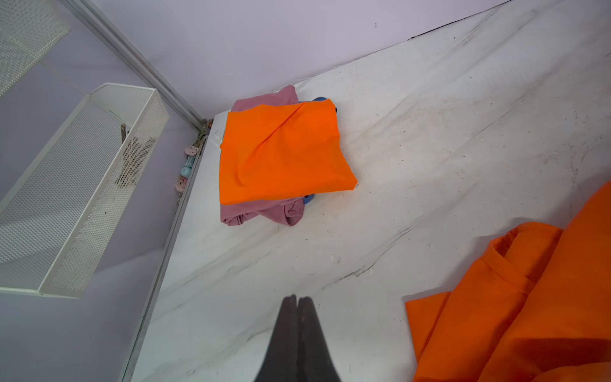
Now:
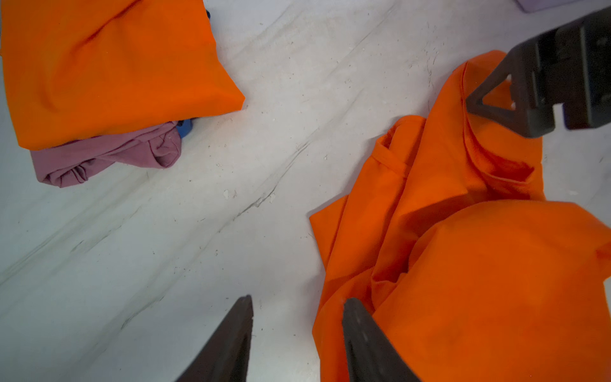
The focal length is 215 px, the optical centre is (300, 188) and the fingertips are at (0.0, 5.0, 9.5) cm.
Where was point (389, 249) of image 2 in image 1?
[496, 372]
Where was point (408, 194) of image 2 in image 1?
[527, 316]
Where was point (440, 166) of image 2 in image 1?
[579, 295]
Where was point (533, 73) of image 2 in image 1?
out of view
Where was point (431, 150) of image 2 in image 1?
[567, 272]
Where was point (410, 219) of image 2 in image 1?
[528, 346]
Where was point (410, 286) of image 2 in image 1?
out of view
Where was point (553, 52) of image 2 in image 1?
out of view
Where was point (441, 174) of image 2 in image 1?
[581, 305]
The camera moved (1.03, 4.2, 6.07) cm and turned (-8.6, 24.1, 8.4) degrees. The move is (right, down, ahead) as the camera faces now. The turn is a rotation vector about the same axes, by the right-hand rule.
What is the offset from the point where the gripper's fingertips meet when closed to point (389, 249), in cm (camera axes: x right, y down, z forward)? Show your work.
Match in image 1: (496, 372)
Lens distortion: small, but non-square pixels can throw off triangulation
Depth by eye ≈ 19.9 cm
Right of the camera ≈ 8.2 cm
Down from the camera ≈ 5.3 cm
From the fingertips = (right, down, depth) - fingertips = (8.2, 5.3, 19.9) - (0.0, 5.0, 9.5) = (8.2, 0.3, 10.4) cm
If I closed now, would that point be between the fingertips? no
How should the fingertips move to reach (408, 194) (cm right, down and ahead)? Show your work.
Match in image 1: (527, 316)
Lens distortion: small, but non-square pixels can throw off triangulation
Depth by eye ≈ 20.6 cm
Right of the camera = (x - centre x) × depth / focal length = (408 - 300) × 20.6 / 215 = 10.3 cm
Down from the camera = (y - centre y) × depth / focal length = (194 - 188) × 20.6 / 215 = 0.6 cm
From the fingertips = (right, down, depth) - fingertips = (10.3, 0.6, 20.6) - (0.0, 5.0, 9.5) = (10.3, -4.4, 11.1) cm
If I closed now, would that point be between the fingertips? no
